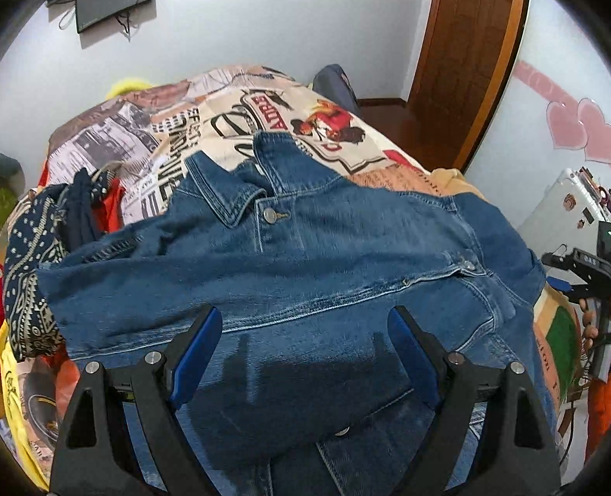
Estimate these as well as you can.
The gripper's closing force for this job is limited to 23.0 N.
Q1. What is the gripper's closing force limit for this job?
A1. The closing force limit is 23.0 N.

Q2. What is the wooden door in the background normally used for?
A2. It is used to close off or give access to a room.

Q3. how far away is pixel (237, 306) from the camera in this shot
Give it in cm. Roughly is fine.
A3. about 18 centimetres

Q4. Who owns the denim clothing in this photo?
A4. Can't tell from the photo.

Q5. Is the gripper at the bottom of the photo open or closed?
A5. It is open.

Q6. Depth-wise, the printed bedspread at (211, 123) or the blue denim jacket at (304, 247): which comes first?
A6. the blue denim jacket

